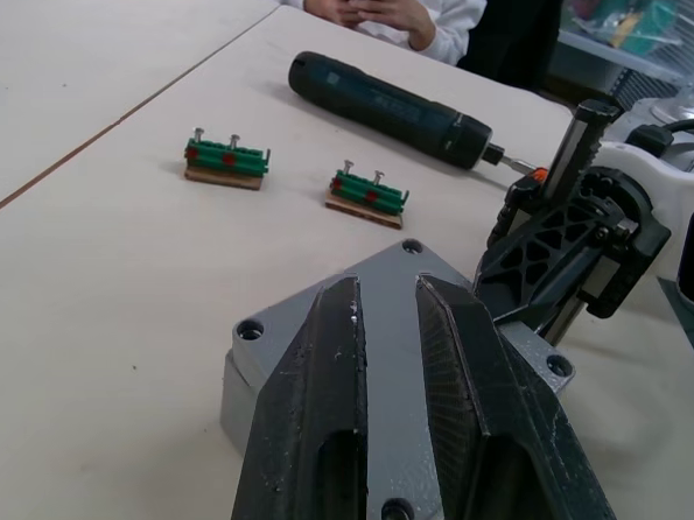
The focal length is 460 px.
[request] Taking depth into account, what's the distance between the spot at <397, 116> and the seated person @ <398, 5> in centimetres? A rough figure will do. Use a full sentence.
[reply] The spot at <397, 116> and the seated person @ <398, 5> sit about 52 cm from each other.
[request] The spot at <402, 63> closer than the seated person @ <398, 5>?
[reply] yes
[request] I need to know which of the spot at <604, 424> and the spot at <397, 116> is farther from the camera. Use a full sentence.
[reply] Of the spot at <604, 424> and the spot at <397, 116>, the one sitting further away is the spot at <397, 116>.
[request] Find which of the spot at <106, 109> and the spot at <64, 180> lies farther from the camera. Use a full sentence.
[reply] Between the spot at <106, 109> and the spot at <64, 180>, the more distant from the lens is the spot at <106, 109>.
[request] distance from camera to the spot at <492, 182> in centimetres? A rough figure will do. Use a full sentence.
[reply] The depth of the spot at <492, 182> is 38 cm.
